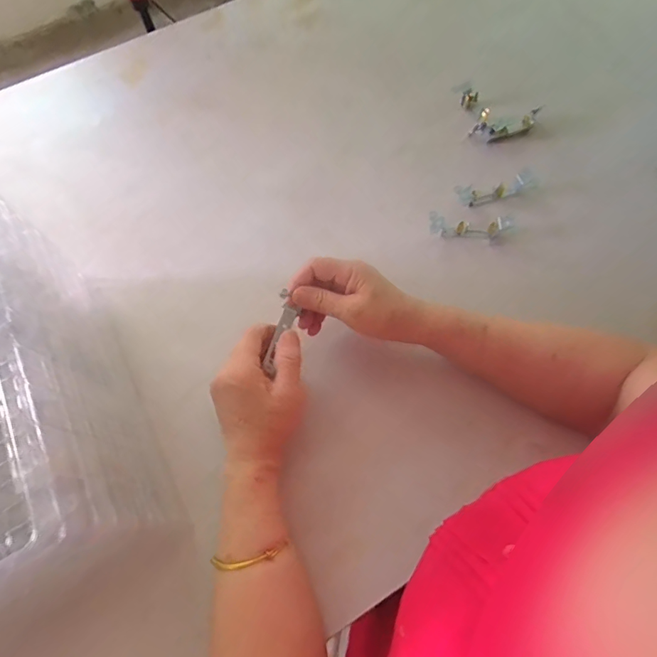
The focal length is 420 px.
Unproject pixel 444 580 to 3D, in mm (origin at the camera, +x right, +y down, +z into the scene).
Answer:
(77, 168, 280)

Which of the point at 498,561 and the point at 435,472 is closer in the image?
the point at 498,561

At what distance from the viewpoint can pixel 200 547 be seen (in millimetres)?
410

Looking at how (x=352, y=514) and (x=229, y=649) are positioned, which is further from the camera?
(x=352, y=514)

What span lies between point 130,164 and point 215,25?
0.294 metres

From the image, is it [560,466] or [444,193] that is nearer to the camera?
[560,466]

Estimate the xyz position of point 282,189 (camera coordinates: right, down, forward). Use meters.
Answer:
(-0.066, -0.199, 0.603)

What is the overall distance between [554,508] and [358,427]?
217 mm

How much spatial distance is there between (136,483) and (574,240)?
0.606 metres

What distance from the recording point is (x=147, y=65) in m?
0.707

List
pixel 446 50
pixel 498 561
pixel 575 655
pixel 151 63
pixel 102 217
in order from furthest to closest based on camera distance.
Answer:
pixel 446 50, pixel 151 63, pixel 102 217, pixel 498 561, pixel 575 655

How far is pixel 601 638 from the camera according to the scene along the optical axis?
8.95 inches

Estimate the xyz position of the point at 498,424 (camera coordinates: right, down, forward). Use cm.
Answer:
(17.7, 10.0, 44.0)

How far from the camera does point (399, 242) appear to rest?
554mm

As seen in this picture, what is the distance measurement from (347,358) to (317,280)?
100 millimetres

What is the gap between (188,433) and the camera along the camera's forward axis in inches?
18.05

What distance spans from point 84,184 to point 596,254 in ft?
2.392

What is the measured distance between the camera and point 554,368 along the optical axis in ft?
1.354

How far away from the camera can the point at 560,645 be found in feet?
0.755

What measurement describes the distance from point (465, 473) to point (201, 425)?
0.940 feet

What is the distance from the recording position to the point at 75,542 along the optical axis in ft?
0.845

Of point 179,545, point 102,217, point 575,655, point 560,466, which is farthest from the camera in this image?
point 102,217

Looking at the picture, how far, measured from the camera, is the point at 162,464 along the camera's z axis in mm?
437
